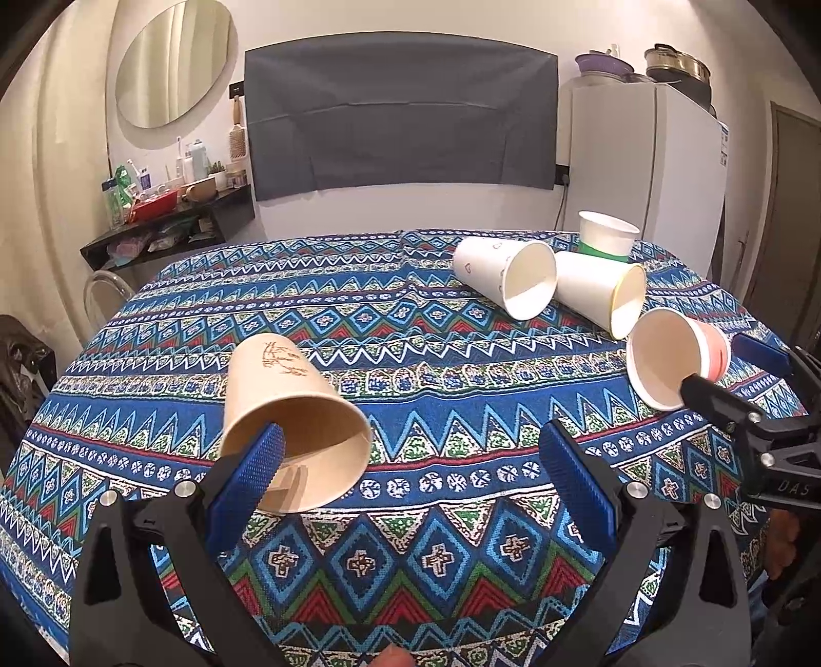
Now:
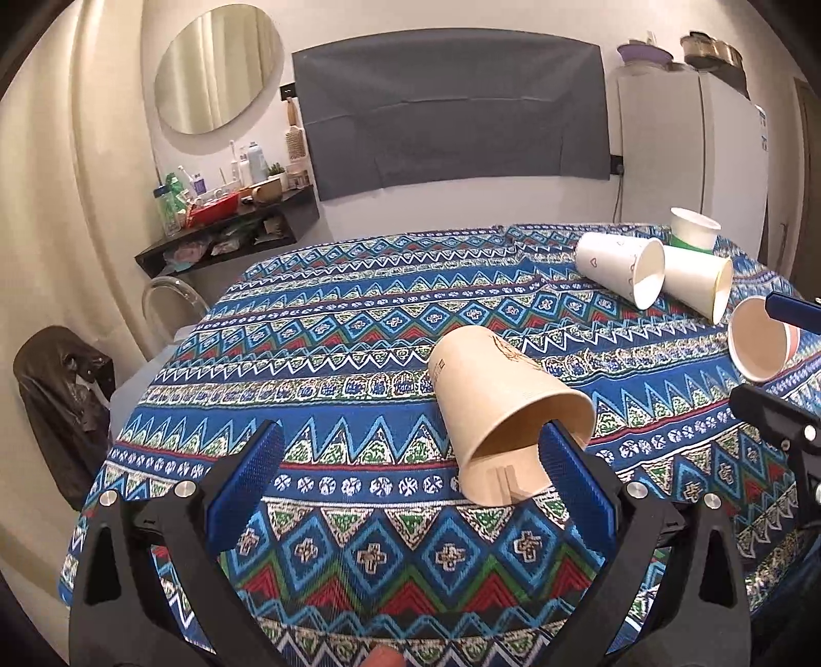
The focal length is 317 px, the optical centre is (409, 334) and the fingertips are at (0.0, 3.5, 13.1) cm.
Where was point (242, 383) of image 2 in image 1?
[121, 376]
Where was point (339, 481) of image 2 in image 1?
[157, 467]
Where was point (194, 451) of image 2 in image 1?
[77, 433]
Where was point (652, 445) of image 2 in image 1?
[470, 482]
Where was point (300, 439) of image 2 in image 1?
[143, 429]
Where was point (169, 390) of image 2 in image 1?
[73, 380]
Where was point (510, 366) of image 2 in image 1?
[262, 370]
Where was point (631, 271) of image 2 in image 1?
[501, 277]
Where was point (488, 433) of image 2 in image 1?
[227, 433]
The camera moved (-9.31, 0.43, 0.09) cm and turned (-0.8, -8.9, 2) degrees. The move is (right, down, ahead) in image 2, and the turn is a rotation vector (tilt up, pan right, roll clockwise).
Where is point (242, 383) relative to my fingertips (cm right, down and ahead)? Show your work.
Same point in image 1: (121, 376)
Lens distortion: too large to triangulate
Depth by eye ≈ 24.3 cm
Right of the camera ≈ -14.3 cm
Down from the camera ≈ 4.2 cm
From the fingertips = (right, down, depth) - fingertips = (-14.3, 4.2, 24.3) - (0.0, 3.5, 13.1) = (-14.3, 0.7, 11.2) cm
Between the fingers? no
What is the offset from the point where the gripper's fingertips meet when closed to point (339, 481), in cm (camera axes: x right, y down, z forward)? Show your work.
Same point in image 1: (157, 467)
Lens distortion: too large to triangulate
Depth by eye ≈ 16.2 cm
Right of the camera ≈ -3.9 cm
Down from the camera ≈ 8.3 cm
From the fingertips = (right, down, depth) - fingertips = (-3.9, 8.3, 16.2) - (0.0, 3.5, 13.1) = (-3.9, 4.8, 3.1) cm
Between the fingers? no
